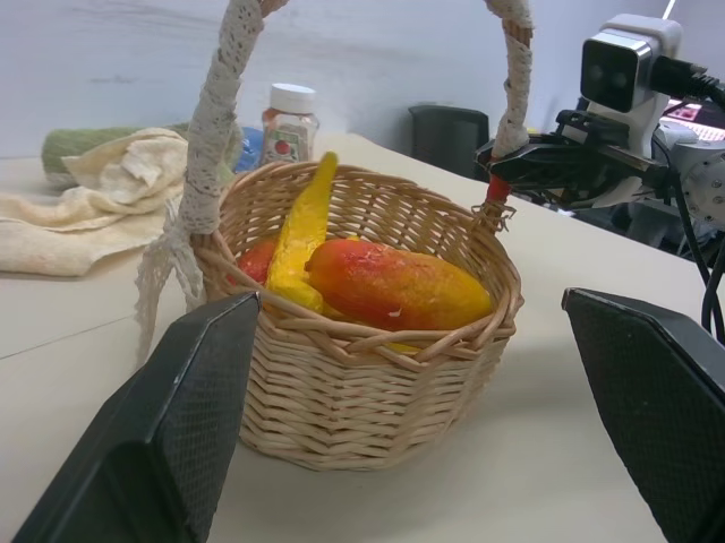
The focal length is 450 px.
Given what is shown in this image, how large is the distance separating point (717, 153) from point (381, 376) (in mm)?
272

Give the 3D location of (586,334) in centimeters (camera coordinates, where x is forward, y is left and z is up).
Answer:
(9.2, -4.7, -1.3)

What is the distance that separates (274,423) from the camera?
22.9cm

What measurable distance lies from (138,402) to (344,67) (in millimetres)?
956

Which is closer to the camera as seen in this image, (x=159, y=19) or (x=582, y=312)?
(x=582, y=312)

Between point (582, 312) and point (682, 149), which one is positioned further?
point (682, 149)

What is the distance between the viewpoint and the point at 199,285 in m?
0.204

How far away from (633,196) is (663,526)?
28.5 cm

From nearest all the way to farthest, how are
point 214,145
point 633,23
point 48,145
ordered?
point 214,145 < point 633,23 < point 48,145

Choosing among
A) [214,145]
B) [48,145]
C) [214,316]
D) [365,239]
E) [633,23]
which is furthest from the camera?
[48,145]

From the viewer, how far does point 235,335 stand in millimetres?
84

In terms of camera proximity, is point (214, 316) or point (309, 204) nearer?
point (214, 316)

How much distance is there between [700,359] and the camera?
6.5 cm

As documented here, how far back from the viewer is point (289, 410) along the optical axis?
0.221 metres

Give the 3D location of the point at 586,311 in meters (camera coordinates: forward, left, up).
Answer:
(0.093, -0.047, -0.008)

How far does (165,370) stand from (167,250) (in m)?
0.160

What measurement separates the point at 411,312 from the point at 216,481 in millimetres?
187

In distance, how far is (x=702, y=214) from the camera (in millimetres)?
304

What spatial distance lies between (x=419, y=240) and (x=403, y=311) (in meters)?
0.116

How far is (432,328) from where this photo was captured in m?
0.254

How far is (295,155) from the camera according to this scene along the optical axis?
0.501m

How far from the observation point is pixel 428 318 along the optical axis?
0.253 metres

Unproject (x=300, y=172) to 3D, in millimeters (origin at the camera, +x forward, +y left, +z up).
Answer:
(339, 46, 77)
